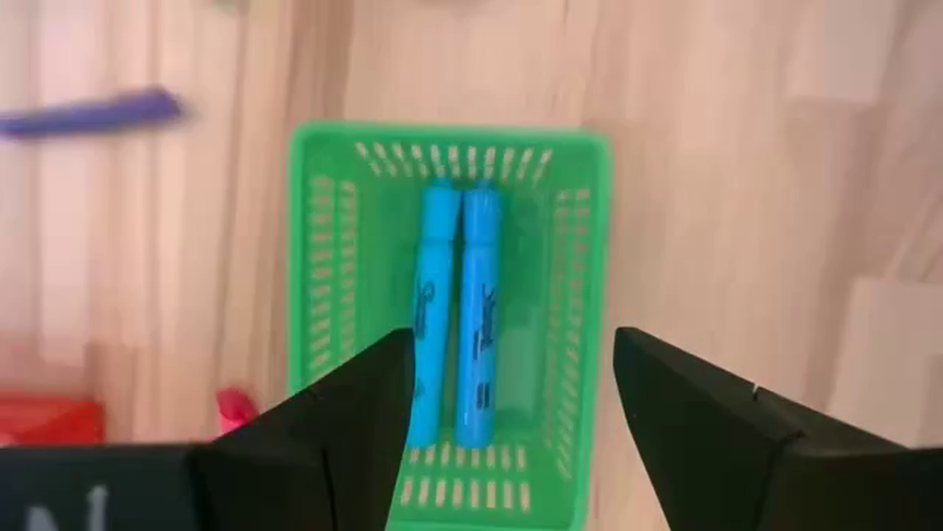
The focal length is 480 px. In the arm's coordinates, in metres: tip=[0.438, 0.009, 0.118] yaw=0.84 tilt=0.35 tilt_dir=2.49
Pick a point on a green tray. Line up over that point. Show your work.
Green tray: pixel (450, 154)
Spot straight below the gripper: (504, 309)
Gap right in the image: about -0.022 m
Gap up in the image: about 0.064 m
Image right, in the arm's axes = (cos(yaw), sin(yaw)) = (cos(0.84), sin(0.84)) = (0.667, 0.745)
Image up, in the arm's axes = (-sin(yaw), cos(yaw)) = (-0.745, 0.667)
Move = gap right * image right + gap up * image up = -0.022 * (0.667, 0.745) + 0.064 * (-0.745, 0.667) = (-0.062, 0.026) m
Goal = tip + move = (0.438, 0.009) + (-0.062, 0.026) = (0.376, 0.035) m
Length of the move = sqrt((-0.062)^2 + 0.026^2) = 0.067 m
Already lined up (within 0.02 m)? 0.067 >= 0.02, so no
